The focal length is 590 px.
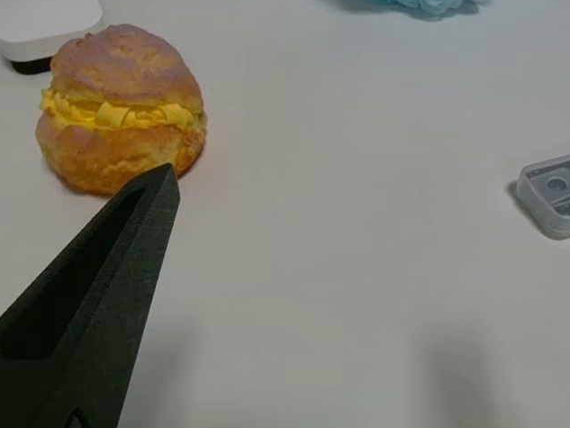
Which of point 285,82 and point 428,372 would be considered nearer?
point 428,372

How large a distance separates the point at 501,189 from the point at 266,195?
0.110m

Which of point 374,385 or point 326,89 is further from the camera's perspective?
point 326,89

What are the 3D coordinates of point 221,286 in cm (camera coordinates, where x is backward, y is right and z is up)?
(-23.7, -2.4, -2.9)

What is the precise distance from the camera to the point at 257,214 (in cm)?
26.5

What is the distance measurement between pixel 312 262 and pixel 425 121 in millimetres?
116

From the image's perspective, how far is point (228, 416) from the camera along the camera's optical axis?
0.646 ft

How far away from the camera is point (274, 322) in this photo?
8.77 inches

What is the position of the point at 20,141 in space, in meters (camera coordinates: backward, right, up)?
(-0.313, -0.134, 0.037)

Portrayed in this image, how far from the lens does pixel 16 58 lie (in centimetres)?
34.7

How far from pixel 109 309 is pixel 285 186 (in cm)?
19.1

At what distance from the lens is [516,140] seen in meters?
0.293

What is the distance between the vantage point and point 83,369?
0.080 m

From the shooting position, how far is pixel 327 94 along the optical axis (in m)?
0.332

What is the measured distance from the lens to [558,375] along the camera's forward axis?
7.75 inches

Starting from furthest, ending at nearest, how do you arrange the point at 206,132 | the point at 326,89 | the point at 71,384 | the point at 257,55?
the point at 257,55 → the point at 326,89 → the point at 206,132 → the point at 71,384

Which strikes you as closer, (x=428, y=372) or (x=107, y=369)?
(x=107, y=369)

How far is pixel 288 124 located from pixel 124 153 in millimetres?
91

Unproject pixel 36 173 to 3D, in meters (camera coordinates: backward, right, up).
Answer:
(-0.294, -0.118, 0.020)

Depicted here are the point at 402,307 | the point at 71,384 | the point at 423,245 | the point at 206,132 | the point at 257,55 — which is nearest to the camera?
the point at 71,384

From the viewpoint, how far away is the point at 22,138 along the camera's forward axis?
31.5 centimetres

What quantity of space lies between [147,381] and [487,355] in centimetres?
12.1

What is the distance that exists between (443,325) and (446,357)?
0.014m
